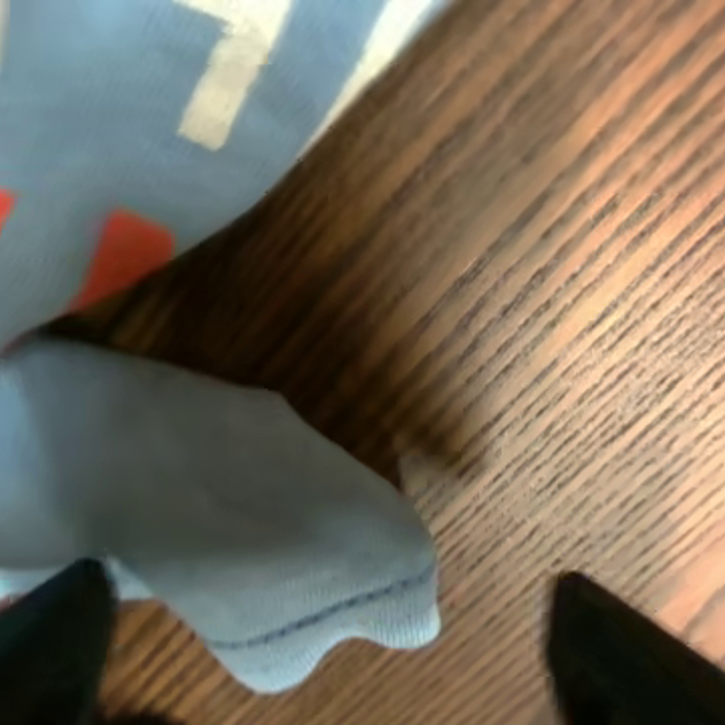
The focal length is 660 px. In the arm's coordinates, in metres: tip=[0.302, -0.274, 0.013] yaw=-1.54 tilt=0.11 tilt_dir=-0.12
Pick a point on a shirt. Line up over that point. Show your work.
Shirt: at (291, 554)
Going straight down, the gripper lands at: (327, 587)
Gap right in the picture ≈ -0.005 m
Gap up in the picture ≈ 0.006 m
Picture right, in the arm's axes = (cos(yaw), sin(yaw)) = (cos(-1.54), sin(-1.54)) = (0.031, -1.000)
Picture up, in the arm's axes = (-sin(yaw), cos(yaw)) = (1.000, 0.031)
Move = gap right × picture right + gap up × picture up = -0.005 × (0.031, -1.000) + 0.006 × (1.000, 0.031) = (0.006, 0.005) m
New position = tip + move = (0.302, -0.274) + (0.006, 0.005) = (0.308, -0.269) m
Length of the move = √(0.006² + 0.005²) = 0.008 m
Lined up to begin with (within 0.02 m)? 0.008 < 0.02, so yes
